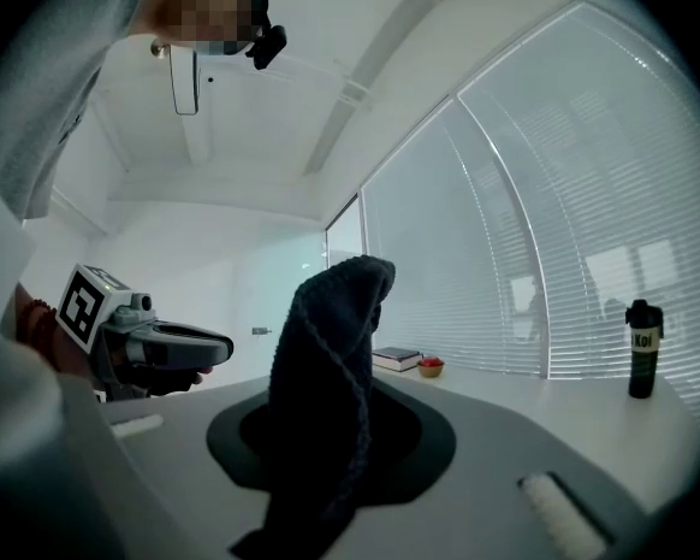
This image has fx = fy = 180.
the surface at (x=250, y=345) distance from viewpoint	68.1in
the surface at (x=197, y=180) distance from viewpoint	70.5in
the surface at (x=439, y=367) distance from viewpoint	24.6in
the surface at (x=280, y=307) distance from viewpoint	78.0in
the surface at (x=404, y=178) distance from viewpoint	45.3in
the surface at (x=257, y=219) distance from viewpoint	81.8in
